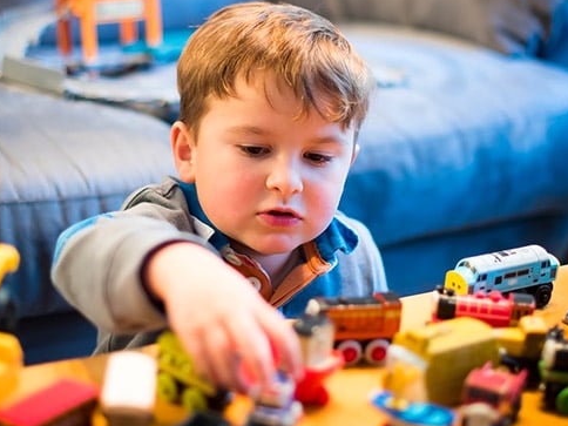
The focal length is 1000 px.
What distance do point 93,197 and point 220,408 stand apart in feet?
2.12

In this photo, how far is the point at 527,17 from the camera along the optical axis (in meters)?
1.88

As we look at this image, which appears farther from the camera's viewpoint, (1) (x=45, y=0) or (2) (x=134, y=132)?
(1) (x=45, y=0)

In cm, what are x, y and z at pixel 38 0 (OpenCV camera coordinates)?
(-47, -41, 190)

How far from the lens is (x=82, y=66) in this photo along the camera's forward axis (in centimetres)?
170

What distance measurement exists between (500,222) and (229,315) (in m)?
1.19

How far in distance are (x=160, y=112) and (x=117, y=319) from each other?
2.67 ft

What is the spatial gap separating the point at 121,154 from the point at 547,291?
2.10ft

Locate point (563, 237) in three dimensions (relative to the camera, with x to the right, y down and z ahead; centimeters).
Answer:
(51, 4, 182)

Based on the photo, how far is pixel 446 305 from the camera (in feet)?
2.50

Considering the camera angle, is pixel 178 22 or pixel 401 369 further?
pixel 178 22

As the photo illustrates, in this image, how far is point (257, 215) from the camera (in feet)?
2.83

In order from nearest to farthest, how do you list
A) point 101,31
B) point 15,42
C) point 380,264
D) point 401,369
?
point 401,369, point 380,264, point 15,42, point 101,31

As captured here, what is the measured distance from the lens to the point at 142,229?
69cm

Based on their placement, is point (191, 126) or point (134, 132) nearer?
point (191, 126)

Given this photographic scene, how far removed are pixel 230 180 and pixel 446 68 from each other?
39.3 inches

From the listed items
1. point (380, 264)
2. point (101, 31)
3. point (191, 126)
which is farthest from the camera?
point (101, 31)

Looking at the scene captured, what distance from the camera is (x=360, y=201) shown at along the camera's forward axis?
148cm

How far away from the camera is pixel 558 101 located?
1710mm

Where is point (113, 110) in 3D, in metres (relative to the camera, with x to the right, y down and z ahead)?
(-0.25, -0.15, 1.45)

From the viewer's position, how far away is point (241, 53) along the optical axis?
2.88 ft

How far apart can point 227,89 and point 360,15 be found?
1.33 m

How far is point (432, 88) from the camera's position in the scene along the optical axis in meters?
1.68
